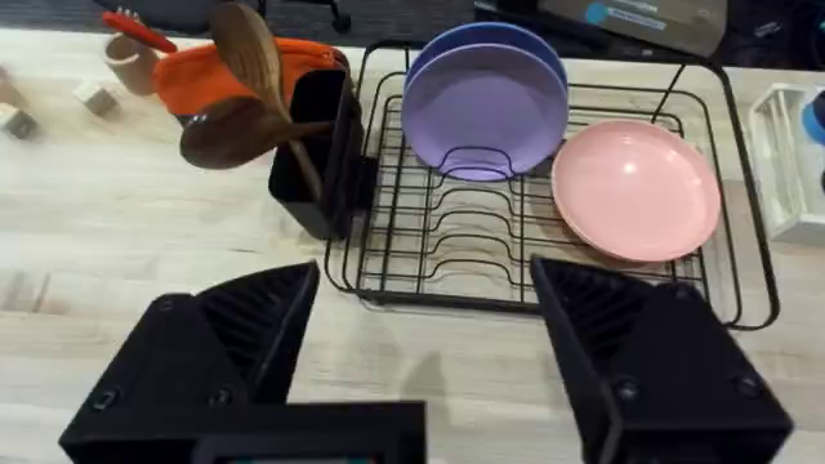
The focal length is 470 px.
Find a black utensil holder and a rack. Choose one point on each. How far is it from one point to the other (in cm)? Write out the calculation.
Black utensil holder: pixel (325, 102), depth: about 51.3 cm
Rack: pixel (442, 242), depth: about 53.2 cm
Difference across the image: about 20.0 cm
Depth difference = 53.2 - 51.3 = 1.9 cm
Distance = sqrt(difference across the image^2 + depth difference^2) = sqrt(20.0^2 + 1.9^2) = 20.1 cm
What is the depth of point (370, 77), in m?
0.635
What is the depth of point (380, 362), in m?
0.479
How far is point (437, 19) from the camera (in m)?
1.662
